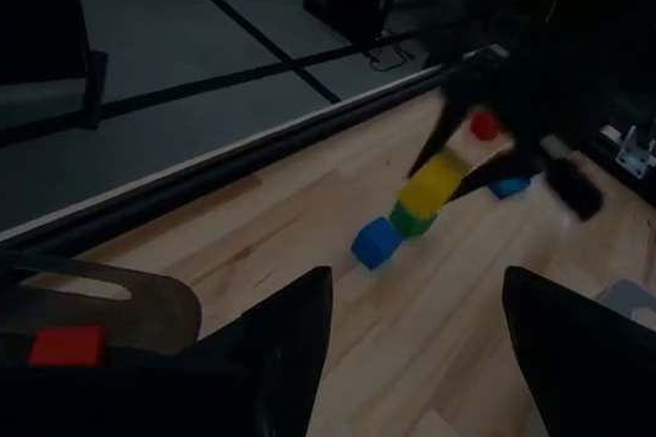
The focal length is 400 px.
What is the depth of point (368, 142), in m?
0.47
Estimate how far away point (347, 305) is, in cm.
32.8
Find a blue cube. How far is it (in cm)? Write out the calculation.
Location: (376, 243)
Endpoints: (359, 260), (393, 226)
Size in the image = sqrt((393 - 359)^2 + (260 - 226)^2) = 48 px
Actual size ≈ 4.3 cm
Depth = focal length * actual size / size in the image = 400 * 4.3 / 48 = 35.8 cm
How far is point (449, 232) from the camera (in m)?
0.43
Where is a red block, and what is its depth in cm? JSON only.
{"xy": [66, 346], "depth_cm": 20.5}
